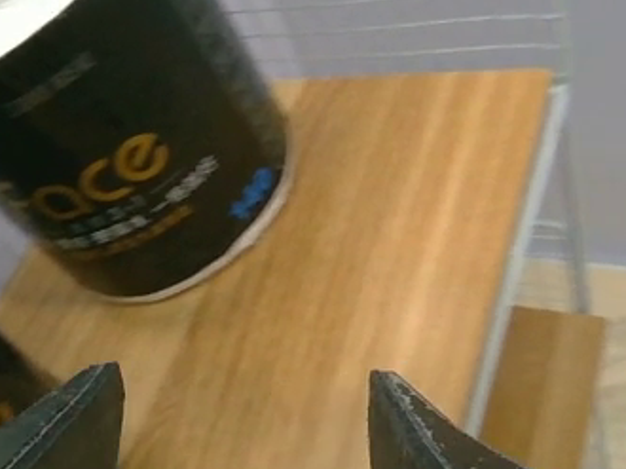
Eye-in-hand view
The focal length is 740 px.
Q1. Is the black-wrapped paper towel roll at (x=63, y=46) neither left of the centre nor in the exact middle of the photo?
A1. No.

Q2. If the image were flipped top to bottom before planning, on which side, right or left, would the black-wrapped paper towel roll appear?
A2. Left.

